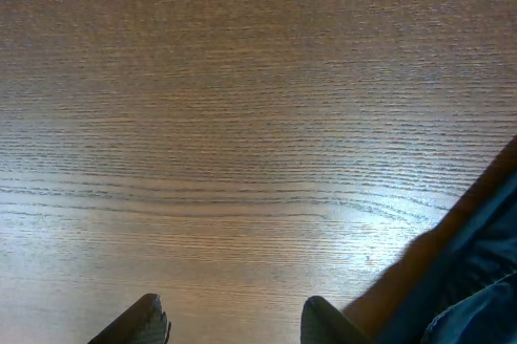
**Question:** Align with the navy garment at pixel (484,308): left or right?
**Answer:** Right, that's it.

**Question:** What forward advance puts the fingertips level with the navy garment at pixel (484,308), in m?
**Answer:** Approximately 0.085 metres.

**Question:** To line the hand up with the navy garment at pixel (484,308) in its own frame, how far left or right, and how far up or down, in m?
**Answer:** It's 0.153 metres to the right and 0.081 metres down.

